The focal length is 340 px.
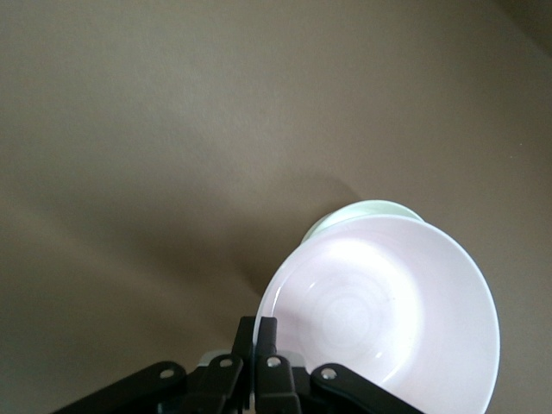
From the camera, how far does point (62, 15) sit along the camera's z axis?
22.5cm

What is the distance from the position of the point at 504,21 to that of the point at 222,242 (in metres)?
0.306

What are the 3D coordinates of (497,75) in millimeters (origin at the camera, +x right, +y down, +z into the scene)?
(192, -119, 291)

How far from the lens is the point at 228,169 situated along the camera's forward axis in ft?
0.845

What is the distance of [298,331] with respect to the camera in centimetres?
18.3

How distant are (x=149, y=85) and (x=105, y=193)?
85mm

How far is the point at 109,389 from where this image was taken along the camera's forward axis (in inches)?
3.97

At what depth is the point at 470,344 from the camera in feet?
0.526

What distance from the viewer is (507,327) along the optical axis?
1.071 ft

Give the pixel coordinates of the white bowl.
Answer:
[362,211]

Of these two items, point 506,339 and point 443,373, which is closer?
point 443,373

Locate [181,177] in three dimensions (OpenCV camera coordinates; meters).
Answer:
(-0.073, -0.025, 0.252)

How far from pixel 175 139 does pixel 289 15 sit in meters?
0.127

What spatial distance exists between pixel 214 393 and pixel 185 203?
6.99 inches

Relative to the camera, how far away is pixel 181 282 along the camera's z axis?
0.262 m

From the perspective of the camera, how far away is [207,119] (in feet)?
0.821

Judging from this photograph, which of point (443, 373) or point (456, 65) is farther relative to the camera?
point (456, 65)

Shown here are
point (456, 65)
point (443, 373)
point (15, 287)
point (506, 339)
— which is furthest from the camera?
point (506, 339)
